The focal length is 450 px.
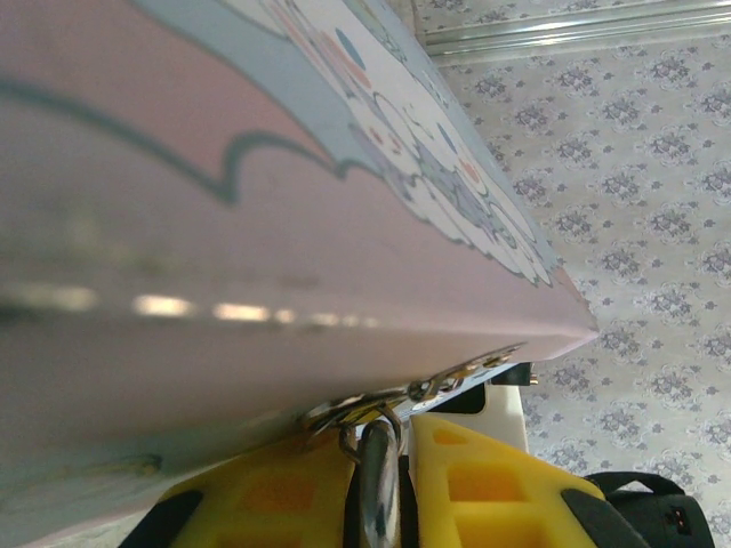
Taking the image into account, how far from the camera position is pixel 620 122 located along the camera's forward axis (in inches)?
26.42

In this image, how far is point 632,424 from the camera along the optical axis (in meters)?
0.62

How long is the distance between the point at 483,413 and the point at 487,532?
136mm

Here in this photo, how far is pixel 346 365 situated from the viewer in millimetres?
56

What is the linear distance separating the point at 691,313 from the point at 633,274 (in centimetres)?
9.0

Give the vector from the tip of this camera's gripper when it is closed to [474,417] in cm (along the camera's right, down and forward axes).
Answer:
(4.2, 2.5, 9.5)

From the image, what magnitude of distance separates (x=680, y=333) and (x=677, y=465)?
17.8 cm

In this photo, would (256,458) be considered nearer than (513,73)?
Yes

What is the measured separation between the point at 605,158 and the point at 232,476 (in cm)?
74.2

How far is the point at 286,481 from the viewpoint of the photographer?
67mm

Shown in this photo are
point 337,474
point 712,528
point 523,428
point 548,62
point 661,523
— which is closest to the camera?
point 337,474

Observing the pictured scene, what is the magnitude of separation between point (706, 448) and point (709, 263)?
0.25 meters

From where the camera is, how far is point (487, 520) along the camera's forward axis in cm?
5.8

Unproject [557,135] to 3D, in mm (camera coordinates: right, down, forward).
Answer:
(293, -218, 698)

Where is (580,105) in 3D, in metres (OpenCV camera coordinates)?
(0.326, -0.263, 0.692)

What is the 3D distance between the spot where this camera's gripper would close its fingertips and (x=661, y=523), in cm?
19.5

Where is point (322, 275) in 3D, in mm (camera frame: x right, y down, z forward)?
(-5, 0, 47)

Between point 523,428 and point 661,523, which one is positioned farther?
point 661,523

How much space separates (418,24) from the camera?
65.5 cm

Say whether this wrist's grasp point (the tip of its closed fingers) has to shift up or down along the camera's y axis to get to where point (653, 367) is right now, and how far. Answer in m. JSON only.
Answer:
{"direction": "down", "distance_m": 0.095}

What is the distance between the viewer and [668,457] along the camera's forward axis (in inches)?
23.86

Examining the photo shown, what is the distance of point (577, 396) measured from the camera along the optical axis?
0.65 metres

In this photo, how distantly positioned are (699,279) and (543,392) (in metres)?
0.27

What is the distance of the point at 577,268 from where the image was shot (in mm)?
668

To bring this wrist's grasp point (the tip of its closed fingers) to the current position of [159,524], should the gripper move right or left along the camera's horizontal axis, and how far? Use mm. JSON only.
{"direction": "left", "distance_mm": 28}

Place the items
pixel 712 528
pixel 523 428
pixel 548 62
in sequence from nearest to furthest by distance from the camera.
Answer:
pixel 523 428 < pixel 712 528 < pixel 548 62

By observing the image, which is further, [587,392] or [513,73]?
[513,73]
